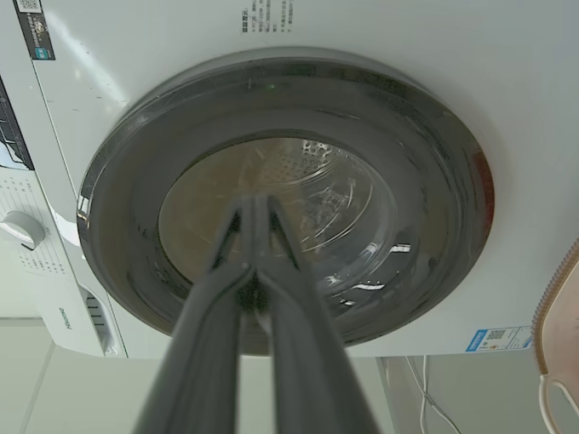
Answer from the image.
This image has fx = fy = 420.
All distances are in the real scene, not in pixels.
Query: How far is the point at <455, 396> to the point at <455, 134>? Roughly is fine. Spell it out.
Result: ninety-seven centimetres
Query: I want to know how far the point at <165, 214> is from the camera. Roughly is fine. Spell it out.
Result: fifty-two centimetres
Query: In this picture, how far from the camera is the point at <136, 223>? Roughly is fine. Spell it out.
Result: forty-nine centimetres
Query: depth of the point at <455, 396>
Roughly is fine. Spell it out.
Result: one hundred eighteen centimetres
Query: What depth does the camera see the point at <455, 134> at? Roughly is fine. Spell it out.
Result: forty-three centimetres
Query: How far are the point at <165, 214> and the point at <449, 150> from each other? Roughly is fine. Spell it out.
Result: thirty-three centimetres
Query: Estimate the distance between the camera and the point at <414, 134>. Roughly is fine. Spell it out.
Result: forty-two centimetres
